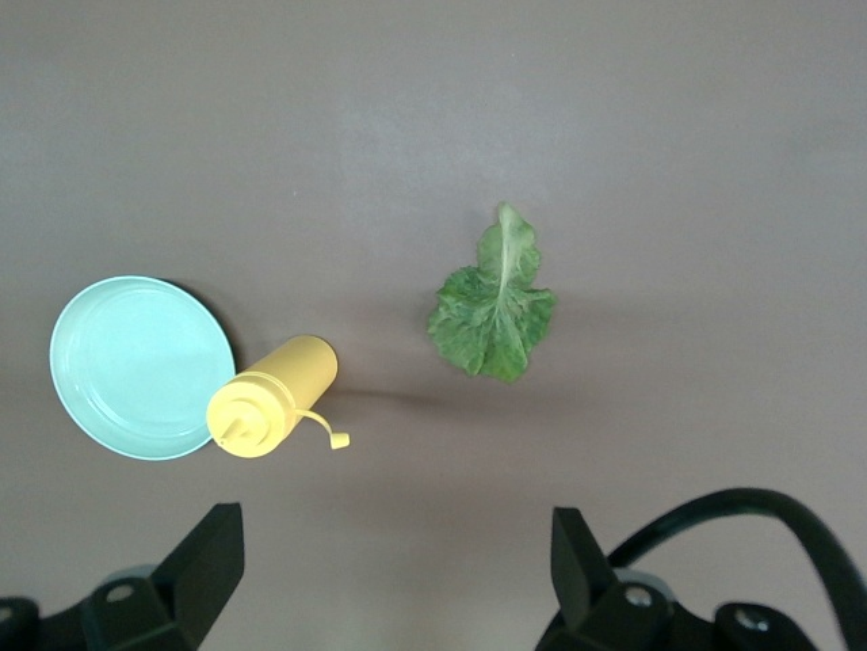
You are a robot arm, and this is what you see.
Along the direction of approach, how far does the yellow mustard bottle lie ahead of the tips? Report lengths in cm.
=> 22.8
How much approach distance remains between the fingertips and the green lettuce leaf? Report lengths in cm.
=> 36.0
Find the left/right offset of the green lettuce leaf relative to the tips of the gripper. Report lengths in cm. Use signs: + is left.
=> -7.0
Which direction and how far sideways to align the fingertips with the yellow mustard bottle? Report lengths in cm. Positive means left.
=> +11.1
